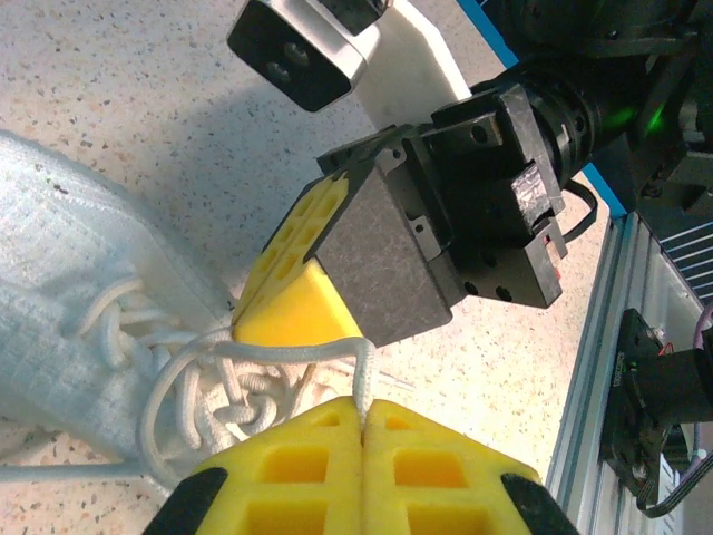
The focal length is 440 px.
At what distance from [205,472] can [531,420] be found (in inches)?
12.24

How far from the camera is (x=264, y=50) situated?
5.30 inches

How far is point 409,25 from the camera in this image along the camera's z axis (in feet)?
0.441

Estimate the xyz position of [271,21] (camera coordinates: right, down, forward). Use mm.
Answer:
(-25, -72, 127)

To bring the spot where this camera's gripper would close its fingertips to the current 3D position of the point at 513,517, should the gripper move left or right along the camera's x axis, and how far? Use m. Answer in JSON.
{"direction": "right", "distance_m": 0.018}

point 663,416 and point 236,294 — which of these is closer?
point 236,294

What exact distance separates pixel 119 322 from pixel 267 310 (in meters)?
0.053

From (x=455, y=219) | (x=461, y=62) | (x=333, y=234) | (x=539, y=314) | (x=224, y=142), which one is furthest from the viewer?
(x=461, y=62)

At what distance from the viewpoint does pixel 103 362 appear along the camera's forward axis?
13.6 centimetres

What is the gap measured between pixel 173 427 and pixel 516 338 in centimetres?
28.2

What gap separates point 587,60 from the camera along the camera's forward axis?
0.544 feet

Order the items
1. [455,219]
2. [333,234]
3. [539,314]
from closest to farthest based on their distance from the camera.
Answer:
[333,234] < [455,219] < [539,314]

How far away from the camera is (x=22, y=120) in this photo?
0.624 ft

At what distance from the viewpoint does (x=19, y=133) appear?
0.188 meters

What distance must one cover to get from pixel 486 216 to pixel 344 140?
0.195 meters

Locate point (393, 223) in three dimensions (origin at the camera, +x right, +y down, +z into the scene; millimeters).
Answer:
(11, -13, 133)

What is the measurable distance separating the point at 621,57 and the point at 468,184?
0.307 feet

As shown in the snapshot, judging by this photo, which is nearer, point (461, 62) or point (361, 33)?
point (361, 33)

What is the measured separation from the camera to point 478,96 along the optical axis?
0.419ft

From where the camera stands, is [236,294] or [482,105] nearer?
[482,105]

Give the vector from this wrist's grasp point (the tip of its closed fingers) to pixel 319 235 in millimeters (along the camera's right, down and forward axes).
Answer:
(-12, -43, 34)

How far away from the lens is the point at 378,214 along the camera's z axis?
130 mm

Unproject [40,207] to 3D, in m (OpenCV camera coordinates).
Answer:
(-0.117, -0.022, 0.159)

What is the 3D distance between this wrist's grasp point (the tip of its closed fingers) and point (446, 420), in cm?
19.7

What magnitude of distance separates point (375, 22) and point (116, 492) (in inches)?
7.54

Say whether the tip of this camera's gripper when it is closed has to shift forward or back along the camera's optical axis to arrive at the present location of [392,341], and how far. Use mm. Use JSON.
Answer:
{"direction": "forward", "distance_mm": 44}

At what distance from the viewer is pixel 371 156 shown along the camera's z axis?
5.38 inches
